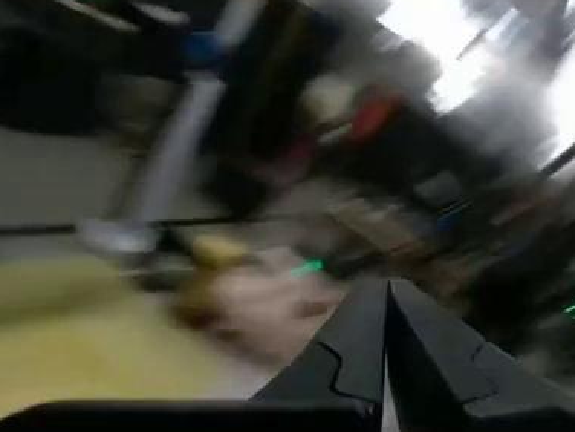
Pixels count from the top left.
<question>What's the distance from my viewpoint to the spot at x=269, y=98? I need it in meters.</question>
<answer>3.81 m</answer>
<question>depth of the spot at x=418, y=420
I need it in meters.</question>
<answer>0.08 m</answer>
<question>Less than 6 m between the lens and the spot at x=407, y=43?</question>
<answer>yes</answer>
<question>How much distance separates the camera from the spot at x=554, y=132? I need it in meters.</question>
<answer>3.18 m</answer>
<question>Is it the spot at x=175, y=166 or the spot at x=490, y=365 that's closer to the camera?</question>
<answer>the spot at x=490, y=365</answer>
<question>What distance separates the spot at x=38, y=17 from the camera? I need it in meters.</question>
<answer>3.26 m</answer>
